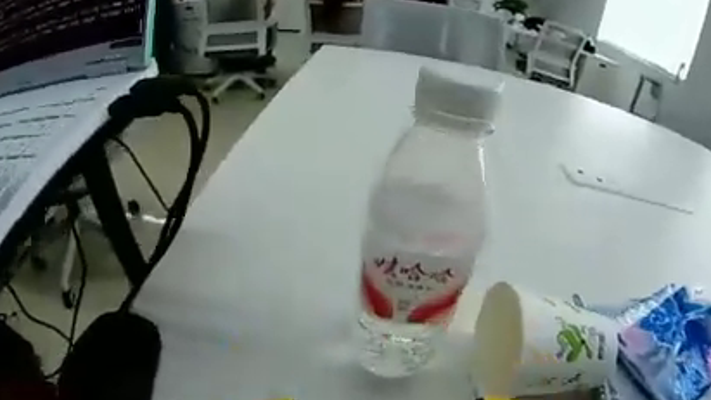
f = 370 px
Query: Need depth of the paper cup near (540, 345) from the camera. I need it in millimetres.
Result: 176 millimetres.
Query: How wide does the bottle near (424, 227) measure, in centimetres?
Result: 4.7 centimetres.
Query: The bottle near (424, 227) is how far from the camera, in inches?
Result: 5.4 inches.
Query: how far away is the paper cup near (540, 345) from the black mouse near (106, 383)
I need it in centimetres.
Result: 24.7 centimetres.
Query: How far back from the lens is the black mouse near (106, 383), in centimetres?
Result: 15.4 centimetres.
